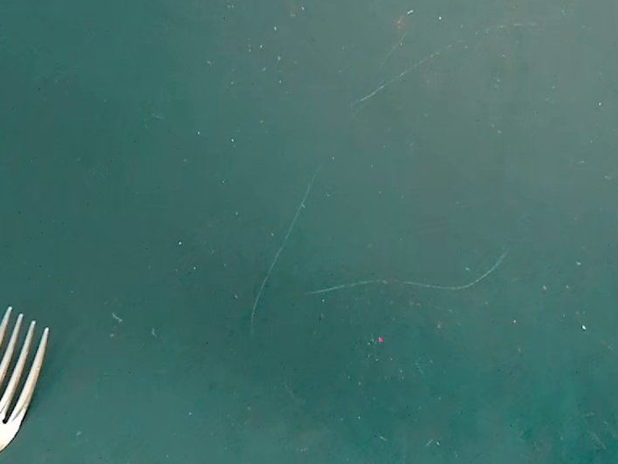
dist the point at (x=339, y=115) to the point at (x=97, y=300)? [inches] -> About 6.2 inches.
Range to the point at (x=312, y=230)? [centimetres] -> About 30.7 centimetres.
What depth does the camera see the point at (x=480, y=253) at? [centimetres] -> About 31.3 centimetres.
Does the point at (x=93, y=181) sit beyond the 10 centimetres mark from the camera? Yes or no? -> Yes.
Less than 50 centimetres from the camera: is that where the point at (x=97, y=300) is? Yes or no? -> Yes.
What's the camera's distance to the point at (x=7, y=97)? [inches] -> About 12.5 inches.
